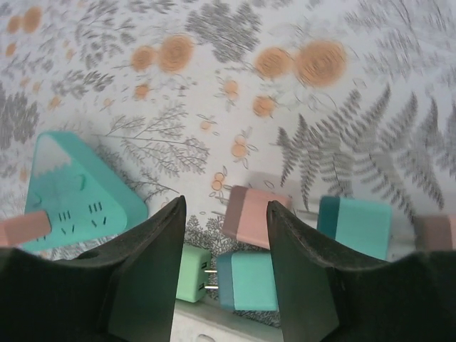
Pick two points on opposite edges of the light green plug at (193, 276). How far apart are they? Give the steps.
Real size ~ 4.3 cm
Edges: (190, 302), (198, 247)
Apparent size = sqrt((198 - 190)**2 + (302 - 247)**2) = 56 px
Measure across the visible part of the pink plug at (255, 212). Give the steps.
Real size ~ 4.0 cm
Edges: (247, 243), (262, 191)
Apparent size = sqrt((262 - 247)**2 + (243 - 191)**2) = 54 px
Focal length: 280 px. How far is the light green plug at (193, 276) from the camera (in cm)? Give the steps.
Depth = focal length * real size / apparent size = 280 * 4.3 / 56 = 21.5 cm
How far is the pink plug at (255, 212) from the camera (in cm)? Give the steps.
Depth = focal length * real size / apparent size = 280 * 4.0 / 54 = 20.7 cm
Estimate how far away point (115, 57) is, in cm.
32.2
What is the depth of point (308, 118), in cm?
22.9
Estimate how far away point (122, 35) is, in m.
0.321
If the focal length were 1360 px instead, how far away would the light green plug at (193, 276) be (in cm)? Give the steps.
Depth = focal length * real size / apparent size = 1360 * 4.3 / 56 = 104.4 cm
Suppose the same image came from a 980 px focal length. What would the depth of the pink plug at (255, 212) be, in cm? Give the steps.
Depth = focal length * real size / apparent size = 980 * 4.0 / 54 = 72.6 cm
